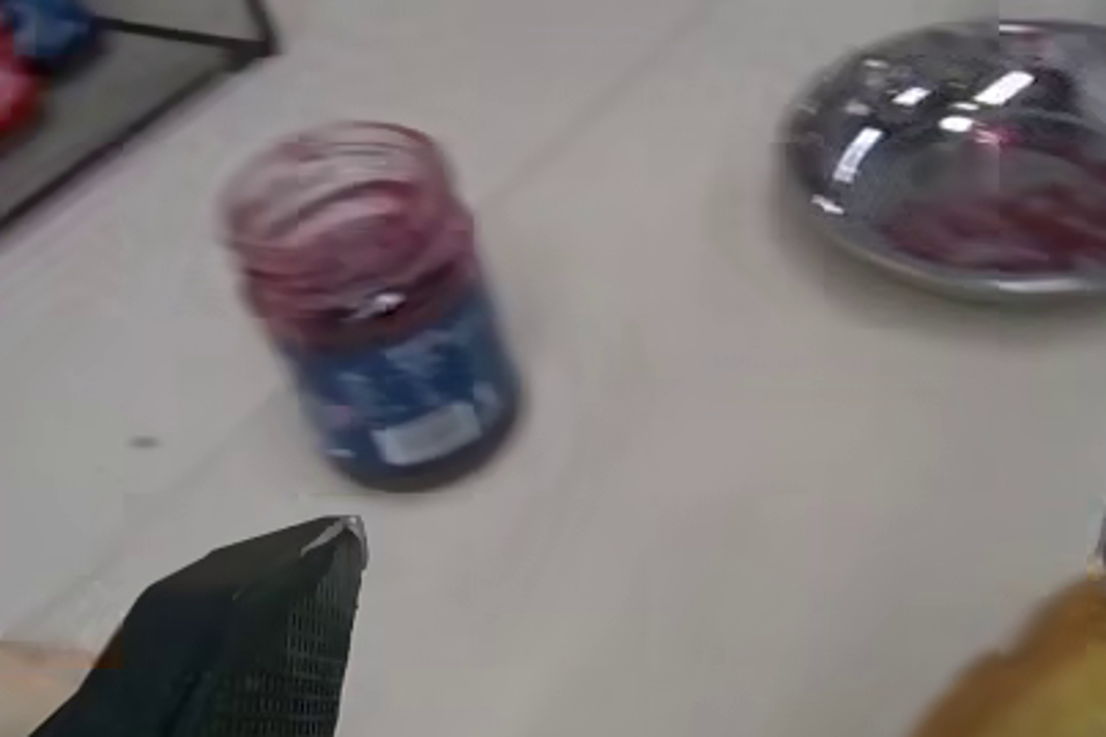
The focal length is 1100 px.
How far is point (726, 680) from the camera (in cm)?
23.9
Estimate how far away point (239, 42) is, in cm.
47.3
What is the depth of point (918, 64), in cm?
35.9
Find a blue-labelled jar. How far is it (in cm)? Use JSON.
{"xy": [349, 217], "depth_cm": 24.3}
